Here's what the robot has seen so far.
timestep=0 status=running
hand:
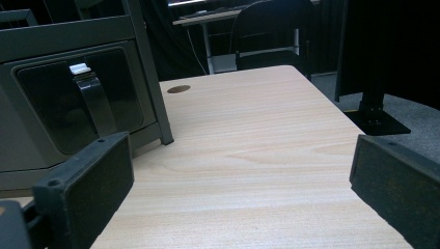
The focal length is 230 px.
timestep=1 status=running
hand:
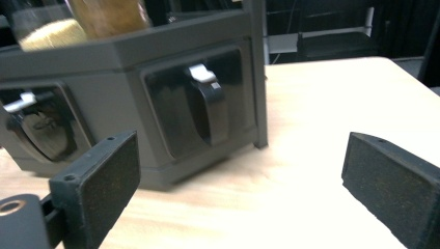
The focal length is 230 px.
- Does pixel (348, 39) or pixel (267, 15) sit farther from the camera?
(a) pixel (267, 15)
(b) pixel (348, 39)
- (a)
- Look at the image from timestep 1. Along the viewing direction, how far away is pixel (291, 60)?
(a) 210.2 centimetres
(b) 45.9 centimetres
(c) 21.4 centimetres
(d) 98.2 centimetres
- (a)
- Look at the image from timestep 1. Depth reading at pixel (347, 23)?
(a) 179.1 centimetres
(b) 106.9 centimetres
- (a)
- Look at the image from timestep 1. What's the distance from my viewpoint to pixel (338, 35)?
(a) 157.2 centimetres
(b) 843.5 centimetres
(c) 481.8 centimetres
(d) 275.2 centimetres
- (a)
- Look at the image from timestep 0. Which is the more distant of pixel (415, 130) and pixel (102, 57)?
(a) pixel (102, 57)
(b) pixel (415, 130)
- (b)
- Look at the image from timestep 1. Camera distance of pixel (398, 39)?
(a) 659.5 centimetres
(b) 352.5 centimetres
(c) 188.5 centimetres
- (c)
